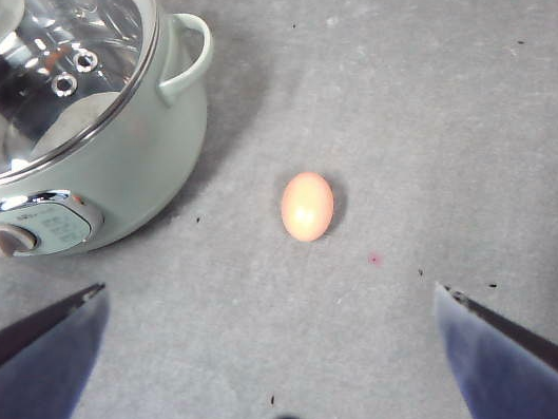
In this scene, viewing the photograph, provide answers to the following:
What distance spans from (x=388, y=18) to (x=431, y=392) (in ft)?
1.180

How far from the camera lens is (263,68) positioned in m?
0.489

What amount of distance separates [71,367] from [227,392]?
275 millimetres

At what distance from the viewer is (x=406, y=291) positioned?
36.9 centimetres

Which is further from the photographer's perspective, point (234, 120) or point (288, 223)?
point (234, 120)

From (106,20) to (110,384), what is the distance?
0.306 meters

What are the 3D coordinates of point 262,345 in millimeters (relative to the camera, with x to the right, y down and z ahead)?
(-13, 106, 371)

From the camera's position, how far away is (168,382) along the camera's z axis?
370 millimetres

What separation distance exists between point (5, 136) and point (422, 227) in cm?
38.9

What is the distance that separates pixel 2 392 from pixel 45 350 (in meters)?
0.012

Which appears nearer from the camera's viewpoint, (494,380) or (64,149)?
(494,380)

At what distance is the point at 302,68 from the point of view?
1.577 feet

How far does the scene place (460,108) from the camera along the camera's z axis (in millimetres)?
430

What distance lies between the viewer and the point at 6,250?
345 millimetres

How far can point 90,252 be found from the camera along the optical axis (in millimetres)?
430

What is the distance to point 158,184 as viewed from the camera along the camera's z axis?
38.6 cm

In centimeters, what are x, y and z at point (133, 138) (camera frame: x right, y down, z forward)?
(-10.4, -5.1, 34.0)

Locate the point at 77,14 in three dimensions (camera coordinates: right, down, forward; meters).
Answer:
(-0.177, -0.172, 0.419)

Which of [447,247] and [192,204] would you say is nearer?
[447,247]

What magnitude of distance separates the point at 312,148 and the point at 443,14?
19.9cm

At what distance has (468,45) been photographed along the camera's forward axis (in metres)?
0.458

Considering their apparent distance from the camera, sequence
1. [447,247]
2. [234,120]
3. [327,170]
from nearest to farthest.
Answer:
[447,247], [327,170], [234,120]

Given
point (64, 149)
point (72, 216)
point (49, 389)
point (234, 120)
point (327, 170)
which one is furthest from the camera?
point (234, 120)
